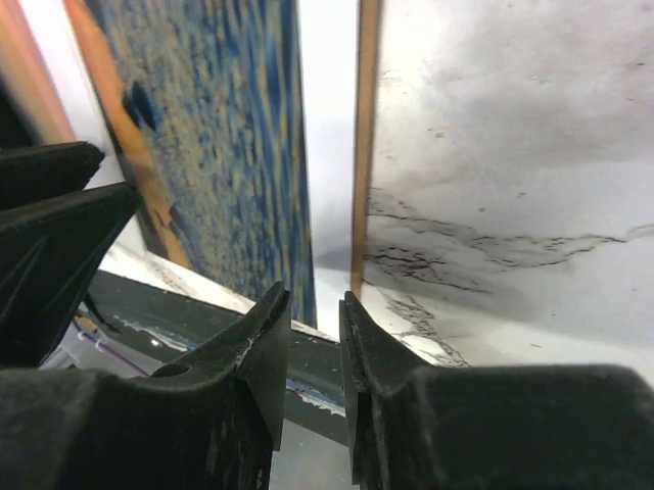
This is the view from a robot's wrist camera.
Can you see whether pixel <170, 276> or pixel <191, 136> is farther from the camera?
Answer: pixel <170, 276>
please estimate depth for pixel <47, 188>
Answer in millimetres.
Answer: around 170 mm
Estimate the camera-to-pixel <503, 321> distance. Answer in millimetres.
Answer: around 134 mm
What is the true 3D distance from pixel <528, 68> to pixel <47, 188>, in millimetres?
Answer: around 185 mm
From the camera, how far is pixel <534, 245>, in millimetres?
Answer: around 109 mm
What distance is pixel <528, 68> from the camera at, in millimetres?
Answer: around 82 mm
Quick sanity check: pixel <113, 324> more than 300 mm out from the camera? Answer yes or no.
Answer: yes
